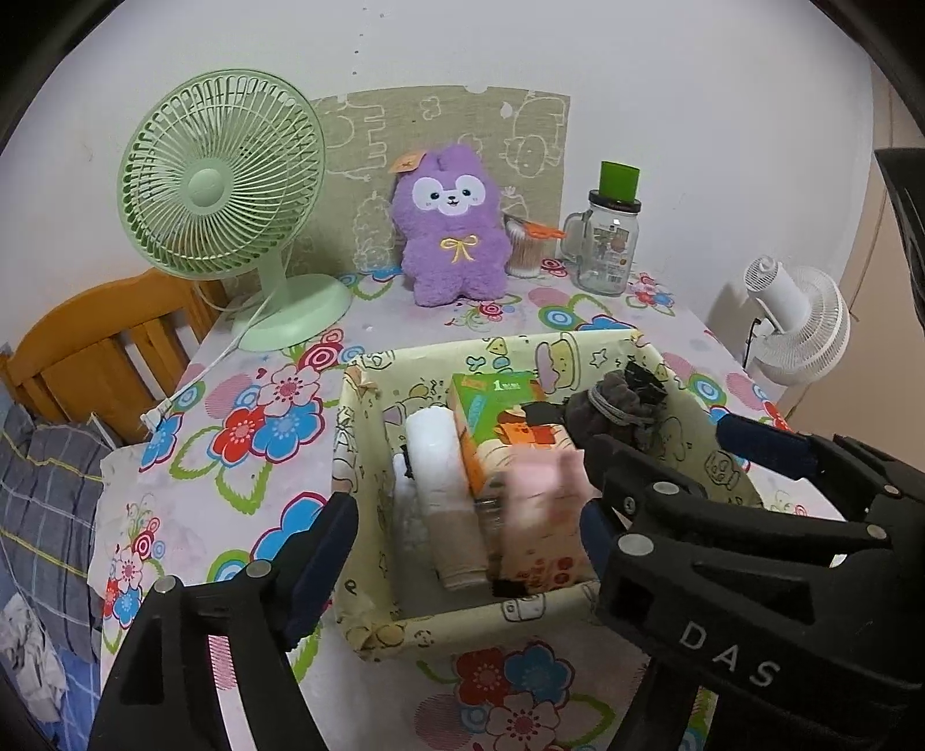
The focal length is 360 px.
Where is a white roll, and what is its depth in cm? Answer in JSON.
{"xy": [441, 468], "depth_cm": 17.4}
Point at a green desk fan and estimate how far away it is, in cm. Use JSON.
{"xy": [222, 185], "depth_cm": 20.2}
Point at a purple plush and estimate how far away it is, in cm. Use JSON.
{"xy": [454, 222], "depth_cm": 38.0}
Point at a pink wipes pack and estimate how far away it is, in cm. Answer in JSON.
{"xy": [537, 529], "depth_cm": 16.2}
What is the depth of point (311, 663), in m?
0.157
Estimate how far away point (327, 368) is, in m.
0.348
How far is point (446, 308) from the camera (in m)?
0.426
